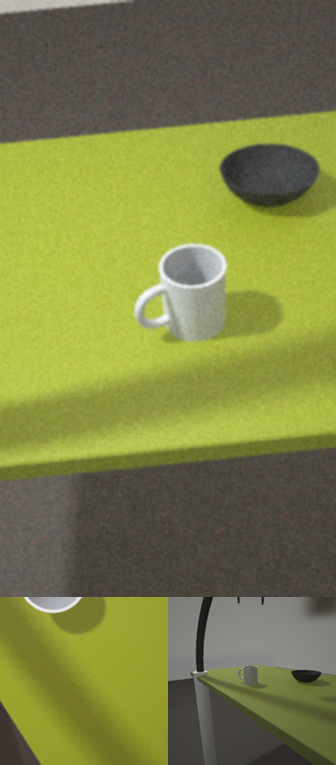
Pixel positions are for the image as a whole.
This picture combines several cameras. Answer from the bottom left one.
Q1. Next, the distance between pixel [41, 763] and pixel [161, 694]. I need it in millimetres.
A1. My estimate is 227 mm.

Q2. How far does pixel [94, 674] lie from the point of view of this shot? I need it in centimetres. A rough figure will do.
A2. About 51 cm from the camera.

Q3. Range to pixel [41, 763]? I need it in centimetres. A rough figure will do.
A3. It's 59 cm away.

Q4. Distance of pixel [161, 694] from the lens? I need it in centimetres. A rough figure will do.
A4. The depth is 53 cm.

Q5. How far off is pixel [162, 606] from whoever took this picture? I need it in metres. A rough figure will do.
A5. The camera is 0.46 m from pixel [162, 606].

